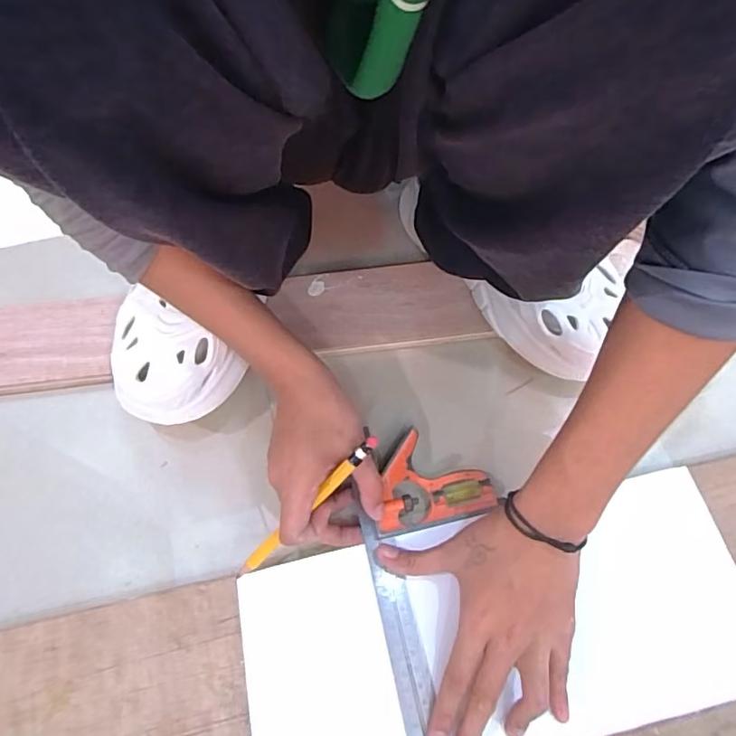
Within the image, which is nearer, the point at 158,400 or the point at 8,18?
the point at 8,18

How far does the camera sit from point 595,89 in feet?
0.500

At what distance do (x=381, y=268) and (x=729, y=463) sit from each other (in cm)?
34.4

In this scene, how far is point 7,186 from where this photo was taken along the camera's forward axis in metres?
0.622

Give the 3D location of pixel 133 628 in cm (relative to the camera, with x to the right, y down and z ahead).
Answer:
(-17.2, 19.1, 39.2)

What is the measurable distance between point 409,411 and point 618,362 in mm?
211

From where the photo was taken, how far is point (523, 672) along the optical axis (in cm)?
34.1

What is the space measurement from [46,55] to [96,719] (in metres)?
0.412

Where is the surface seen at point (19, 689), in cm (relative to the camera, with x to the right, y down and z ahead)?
(-24.5, 22.6, 37.6)

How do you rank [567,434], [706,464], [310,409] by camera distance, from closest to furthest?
[567,434] < [310,409] < [706,464]

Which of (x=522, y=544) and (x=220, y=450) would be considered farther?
(x=220, y=450)

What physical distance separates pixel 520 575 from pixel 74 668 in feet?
1.055

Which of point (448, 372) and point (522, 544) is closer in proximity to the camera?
point (522, 544)

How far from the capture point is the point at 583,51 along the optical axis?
5.61 inches

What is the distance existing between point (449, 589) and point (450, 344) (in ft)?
0.705

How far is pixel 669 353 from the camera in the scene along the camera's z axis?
0.918 feet

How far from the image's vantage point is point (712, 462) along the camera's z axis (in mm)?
438

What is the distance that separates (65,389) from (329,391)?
0.880ft

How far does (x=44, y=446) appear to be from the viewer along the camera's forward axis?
0.473 meters

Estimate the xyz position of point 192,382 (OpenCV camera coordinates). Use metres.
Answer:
(-0.137, 0.011, 0.418)

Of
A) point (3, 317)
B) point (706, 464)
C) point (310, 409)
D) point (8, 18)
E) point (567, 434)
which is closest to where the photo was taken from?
point (8, 18)

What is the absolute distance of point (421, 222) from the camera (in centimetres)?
47.5

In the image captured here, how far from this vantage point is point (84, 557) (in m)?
0.427
